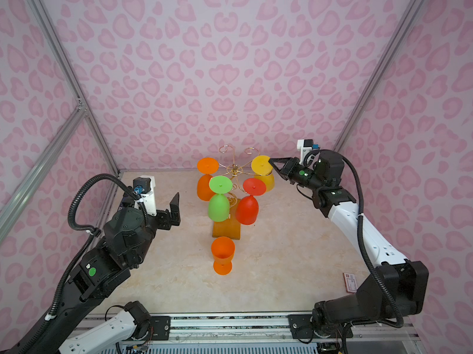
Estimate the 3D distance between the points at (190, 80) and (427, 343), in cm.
123.1
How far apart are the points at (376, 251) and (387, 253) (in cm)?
2.0
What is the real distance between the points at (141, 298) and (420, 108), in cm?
116.0
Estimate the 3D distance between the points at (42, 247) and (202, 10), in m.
0.960
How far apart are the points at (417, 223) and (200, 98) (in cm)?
92.5
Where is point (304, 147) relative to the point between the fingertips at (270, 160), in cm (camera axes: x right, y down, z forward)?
9.4, -3.2, -6.4
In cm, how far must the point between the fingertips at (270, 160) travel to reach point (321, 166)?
19.2
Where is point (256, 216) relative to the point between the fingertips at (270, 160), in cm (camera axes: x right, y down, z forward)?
-3.9, 19.9, 4.0
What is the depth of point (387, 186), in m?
0.864
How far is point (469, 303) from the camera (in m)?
0.596
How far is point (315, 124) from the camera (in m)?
1.055
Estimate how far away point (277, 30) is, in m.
0.778
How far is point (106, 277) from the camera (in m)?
0.395
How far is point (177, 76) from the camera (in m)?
0.892
